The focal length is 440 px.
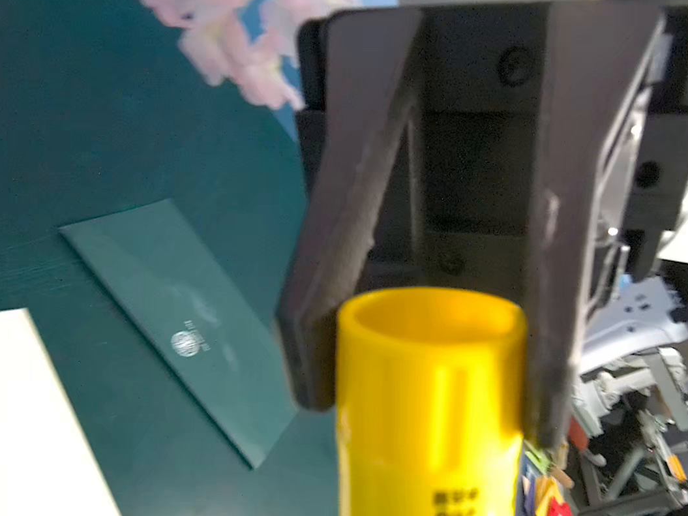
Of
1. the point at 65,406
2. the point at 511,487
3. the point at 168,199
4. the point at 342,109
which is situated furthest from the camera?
the point at 168,199

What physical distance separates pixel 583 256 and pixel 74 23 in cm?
49.6

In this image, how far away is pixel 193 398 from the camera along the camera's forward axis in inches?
13.71

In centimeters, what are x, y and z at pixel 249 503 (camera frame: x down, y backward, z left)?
(17.7, -33.9, 7.0)

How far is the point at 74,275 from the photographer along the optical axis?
0.332 metres

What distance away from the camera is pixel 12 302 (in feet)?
0.978

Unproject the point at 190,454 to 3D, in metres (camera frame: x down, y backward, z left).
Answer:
(0.132, -0.326, 0.106)

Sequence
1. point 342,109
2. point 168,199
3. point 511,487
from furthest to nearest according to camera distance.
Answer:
1. point 168,199
2. point 342,109
3. point 511,487

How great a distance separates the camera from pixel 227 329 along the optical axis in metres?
0.400

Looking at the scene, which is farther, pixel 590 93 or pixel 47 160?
pixel 47 160

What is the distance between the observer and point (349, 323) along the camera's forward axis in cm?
6.4

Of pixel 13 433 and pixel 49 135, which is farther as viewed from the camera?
pixel 49 135

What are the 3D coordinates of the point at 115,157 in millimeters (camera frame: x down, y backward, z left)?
(-74, -404, 181)

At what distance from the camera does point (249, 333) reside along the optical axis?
0.416m

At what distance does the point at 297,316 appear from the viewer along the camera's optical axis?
0.068 m

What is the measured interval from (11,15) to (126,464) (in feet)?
1.081

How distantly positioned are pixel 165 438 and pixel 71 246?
0.140 meters

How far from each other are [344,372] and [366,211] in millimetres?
30

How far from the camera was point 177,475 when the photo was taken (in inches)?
12.33

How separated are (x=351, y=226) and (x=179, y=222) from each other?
0.369 meters

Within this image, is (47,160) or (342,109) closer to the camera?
(342,109)

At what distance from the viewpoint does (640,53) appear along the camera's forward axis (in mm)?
74
